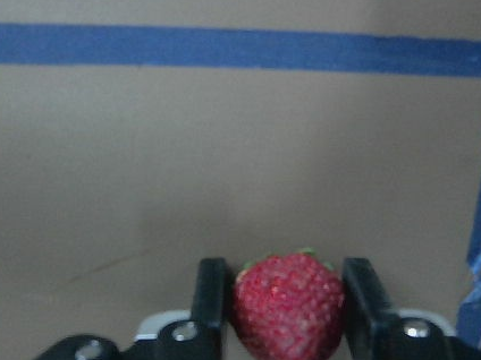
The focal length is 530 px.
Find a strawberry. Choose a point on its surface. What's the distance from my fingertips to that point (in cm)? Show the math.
Where the fingertips would meet: at (285, 292), depth ≈ 15.9 cm
Strawberry: at (287, 318), depth ≈ 13.1 cm
Ahead = object depth - fingertip depth = 13.1 - 15.9 = -2.8 cm
Right of the fingertips ≈ -0.1 cm
Down from the fingertips ≈ 0.0 cm
Distance = √(ahead² + right² + down²) = √((-2.8)² + (-0.1)² + 0.0²) = 2.8 cm
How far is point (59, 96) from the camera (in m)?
0.136
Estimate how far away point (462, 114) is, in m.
0.145
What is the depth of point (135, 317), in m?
0.155
